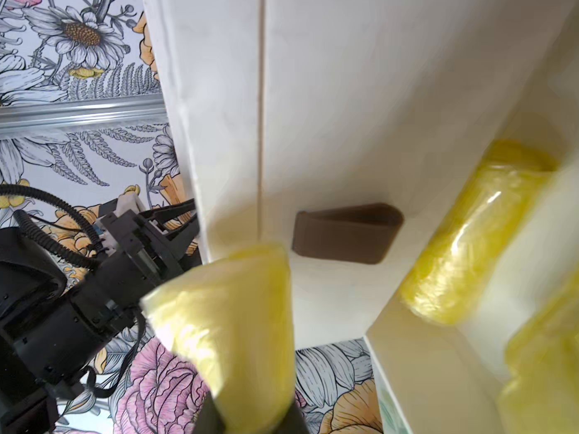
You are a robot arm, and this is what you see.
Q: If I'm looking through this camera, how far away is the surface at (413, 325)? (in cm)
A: approximately 20.3 centimeters
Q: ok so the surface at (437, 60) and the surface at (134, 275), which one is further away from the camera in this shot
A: the surface at (134, 275)
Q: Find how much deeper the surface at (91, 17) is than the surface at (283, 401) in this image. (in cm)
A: approximately 29.0 centimeters
